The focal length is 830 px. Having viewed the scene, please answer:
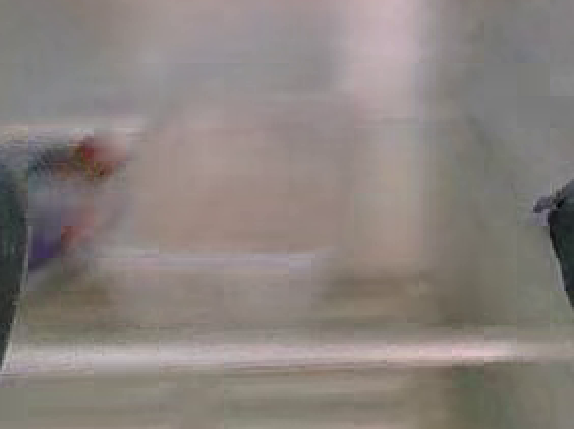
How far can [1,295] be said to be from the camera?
3.54 inches

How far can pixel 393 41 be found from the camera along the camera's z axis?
49.6 centimetres

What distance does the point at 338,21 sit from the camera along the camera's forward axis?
491 millimetres

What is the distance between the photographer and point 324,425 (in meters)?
0.509
